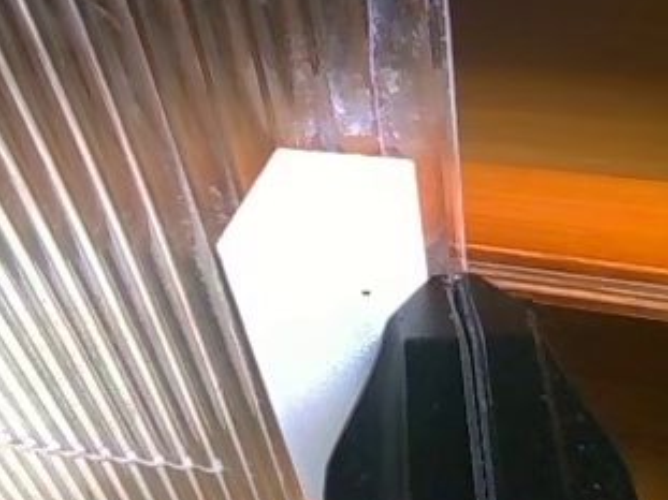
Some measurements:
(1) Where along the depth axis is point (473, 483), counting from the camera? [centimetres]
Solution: 7.3cm.
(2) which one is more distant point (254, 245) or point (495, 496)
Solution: Point (254, 245).
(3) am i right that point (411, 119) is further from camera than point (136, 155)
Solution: No.
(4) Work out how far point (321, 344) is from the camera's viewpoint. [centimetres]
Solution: 10.8cm.
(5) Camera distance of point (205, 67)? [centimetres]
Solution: 11.0cm.
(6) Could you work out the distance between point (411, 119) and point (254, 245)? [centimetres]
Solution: 2.5cm.
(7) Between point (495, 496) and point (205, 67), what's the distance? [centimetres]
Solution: 6.6cm.
